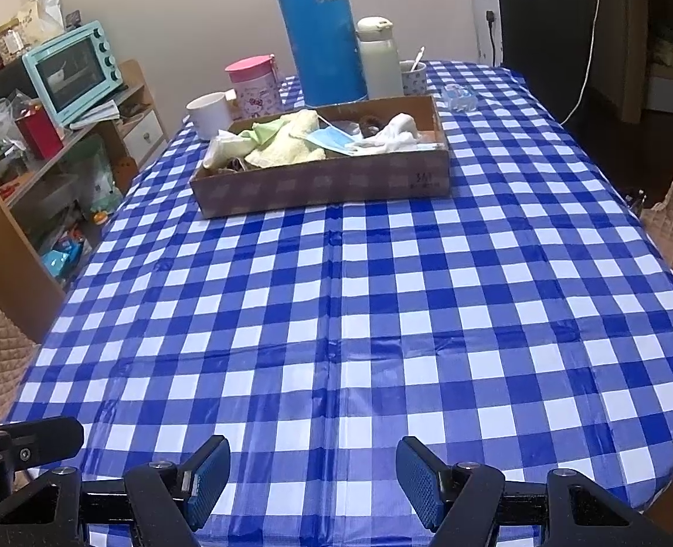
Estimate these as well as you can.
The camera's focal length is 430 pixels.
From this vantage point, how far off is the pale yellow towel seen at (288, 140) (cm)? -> Approximately 60.6cm.
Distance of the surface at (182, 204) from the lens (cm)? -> Approximately 65.5cm.
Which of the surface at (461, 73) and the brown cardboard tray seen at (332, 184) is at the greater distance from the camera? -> The surface at (461, 73).
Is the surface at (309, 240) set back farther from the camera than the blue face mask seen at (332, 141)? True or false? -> False.
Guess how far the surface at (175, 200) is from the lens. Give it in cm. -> Approximately 67.2cm.
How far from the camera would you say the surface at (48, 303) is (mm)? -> Approximately 963mm.
